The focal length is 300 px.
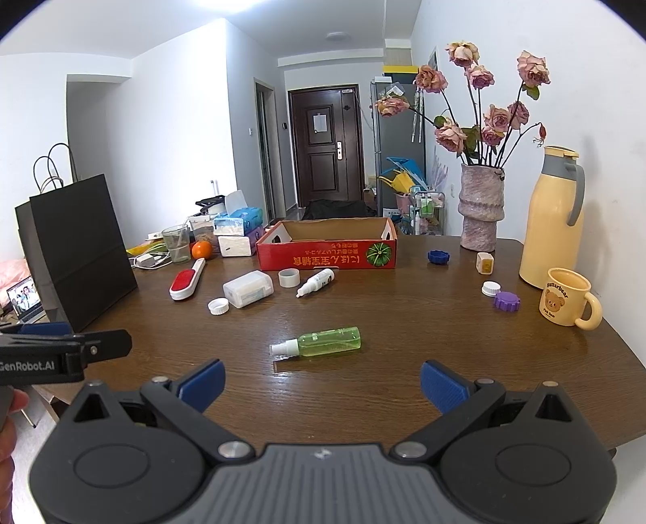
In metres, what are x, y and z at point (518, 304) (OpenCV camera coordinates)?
(0.368, 0.024, 0.485)

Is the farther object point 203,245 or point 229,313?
point 203,245

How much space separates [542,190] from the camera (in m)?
0.49

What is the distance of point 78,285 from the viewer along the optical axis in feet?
1.71

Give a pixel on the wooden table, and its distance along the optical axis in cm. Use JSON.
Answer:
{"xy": [404, 306], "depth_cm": 53.9}

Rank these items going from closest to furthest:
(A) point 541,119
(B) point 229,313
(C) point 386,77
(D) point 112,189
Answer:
(B) point 229,313, (A) point 541,119, (C) point 386,77, (D) point 112,189

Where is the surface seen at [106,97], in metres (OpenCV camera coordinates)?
(-2.912, -2.587, 2.558)

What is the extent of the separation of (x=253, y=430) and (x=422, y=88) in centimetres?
75.3

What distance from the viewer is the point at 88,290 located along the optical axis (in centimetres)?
54.9

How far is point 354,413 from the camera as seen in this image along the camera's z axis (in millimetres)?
332

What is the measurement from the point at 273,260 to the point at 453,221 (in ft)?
5.66

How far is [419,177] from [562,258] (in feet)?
7.79

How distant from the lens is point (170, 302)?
0.63 metres

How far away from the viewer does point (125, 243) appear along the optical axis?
11.570ft

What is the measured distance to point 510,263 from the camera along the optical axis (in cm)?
68.8

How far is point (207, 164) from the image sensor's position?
2.88 m

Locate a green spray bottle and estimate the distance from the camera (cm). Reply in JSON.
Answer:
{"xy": [323, 342], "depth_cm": 42.3}

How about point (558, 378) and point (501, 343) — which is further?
point (501, 343)

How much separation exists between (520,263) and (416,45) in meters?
3.29
